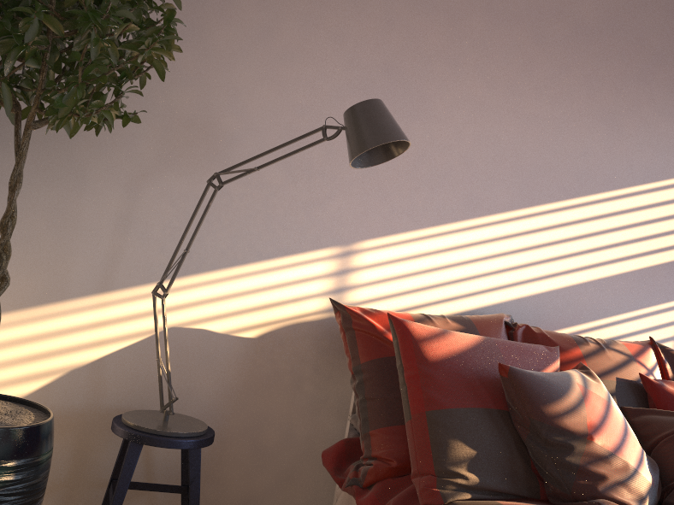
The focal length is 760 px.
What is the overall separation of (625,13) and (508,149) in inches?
31.2

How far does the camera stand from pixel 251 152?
2.78 meters

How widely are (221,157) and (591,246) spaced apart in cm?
159

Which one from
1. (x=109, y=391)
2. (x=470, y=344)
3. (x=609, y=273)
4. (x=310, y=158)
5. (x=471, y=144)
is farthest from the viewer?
(x=609, y=273)

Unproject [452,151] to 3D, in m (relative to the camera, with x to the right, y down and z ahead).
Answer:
(0.46, -0.40, 3.02)

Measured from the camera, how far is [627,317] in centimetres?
329

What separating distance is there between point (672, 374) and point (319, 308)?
1.44 meters

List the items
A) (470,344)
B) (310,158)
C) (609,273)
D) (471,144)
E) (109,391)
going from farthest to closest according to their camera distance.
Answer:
(609,273)
(471,144)
(310,158)
(109,391)
(470,344)

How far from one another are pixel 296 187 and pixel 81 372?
102cm

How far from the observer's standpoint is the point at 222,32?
2.74 meters

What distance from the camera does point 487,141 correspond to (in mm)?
3062

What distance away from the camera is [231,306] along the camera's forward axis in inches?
109

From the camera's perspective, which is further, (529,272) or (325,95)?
(529,272)

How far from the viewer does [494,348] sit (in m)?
2.52

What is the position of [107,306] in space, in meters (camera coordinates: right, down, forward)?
(-0.81, 0.19, 2.65)

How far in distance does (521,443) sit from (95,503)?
1.50 meters

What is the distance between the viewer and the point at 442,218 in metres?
3.02

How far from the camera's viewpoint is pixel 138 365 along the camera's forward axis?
269 centimetres

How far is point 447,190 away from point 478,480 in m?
1.23

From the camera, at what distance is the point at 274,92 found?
9.20 feet

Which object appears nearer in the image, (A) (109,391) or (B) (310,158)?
(A) (109,391)

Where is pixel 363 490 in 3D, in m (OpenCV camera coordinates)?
(0.09, 0.77, 2.42)

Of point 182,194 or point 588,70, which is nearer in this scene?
point 182,194
